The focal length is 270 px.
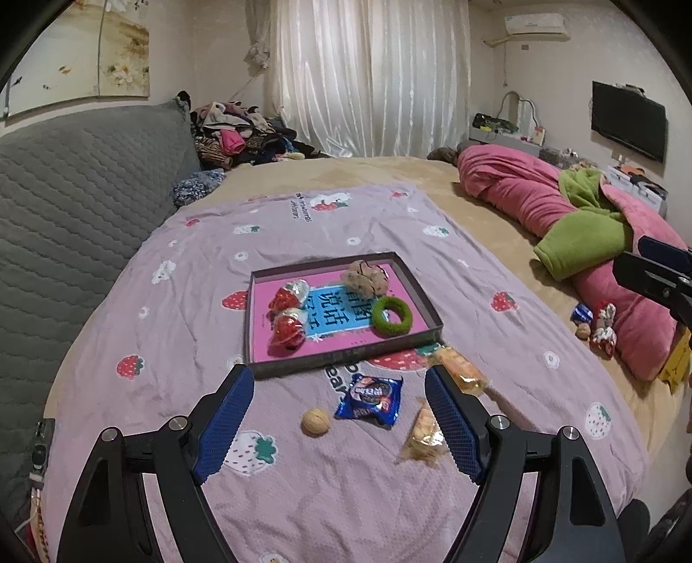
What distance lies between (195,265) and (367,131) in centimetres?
239.8

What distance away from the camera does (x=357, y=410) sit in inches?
12.31

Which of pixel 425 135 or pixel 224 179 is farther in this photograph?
pixel 425 135

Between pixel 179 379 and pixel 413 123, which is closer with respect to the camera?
pixel 179 379

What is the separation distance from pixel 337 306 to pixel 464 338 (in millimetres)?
229

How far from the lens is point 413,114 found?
7.516 ft

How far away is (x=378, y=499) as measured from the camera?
22.5 centimetres

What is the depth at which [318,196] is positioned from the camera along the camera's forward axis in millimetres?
903

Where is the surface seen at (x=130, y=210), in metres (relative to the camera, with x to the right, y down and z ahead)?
(-0.775, -0.317, 0.711)

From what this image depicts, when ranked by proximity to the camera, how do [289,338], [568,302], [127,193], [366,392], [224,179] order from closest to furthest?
[366,392]
[289,338]
[568,302]
[127,193]
[224,179]

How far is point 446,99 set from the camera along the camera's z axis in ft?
7.319

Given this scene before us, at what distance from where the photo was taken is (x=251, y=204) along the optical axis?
0.874m

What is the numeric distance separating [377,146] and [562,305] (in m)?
2.523

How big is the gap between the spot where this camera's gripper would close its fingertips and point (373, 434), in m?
0.213

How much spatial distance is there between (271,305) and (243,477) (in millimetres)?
286

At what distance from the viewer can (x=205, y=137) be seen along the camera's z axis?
143.2cm

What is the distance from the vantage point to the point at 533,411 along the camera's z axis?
28.3cm

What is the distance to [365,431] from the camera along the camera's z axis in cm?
29.8

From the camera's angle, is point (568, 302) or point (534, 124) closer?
point (568, 302)

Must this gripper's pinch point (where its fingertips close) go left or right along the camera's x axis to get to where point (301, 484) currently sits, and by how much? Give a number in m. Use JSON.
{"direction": "left", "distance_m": 0.045}

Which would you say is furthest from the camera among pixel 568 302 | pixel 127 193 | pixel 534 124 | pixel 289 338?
pixel 534 124

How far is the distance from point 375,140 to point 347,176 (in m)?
1.638

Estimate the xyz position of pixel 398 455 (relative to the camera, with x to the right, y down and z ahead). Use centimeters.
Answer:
(6.5, 18.3, 26.6)

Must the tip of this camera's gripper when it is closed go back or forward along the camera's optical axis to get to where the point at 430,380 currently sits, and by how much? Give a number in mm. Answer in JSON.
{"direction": "back", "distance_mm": 21}

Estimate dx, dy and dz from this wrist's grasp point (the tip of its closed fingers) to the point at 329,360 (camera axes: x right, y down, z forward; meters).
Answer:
(-0.019, 0.058, 0.252)

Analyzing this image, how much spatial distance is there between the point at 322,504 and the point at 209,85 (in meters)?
2.973

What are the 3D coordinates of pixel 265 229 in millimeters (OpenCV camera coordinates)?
(-215, -189, 709)
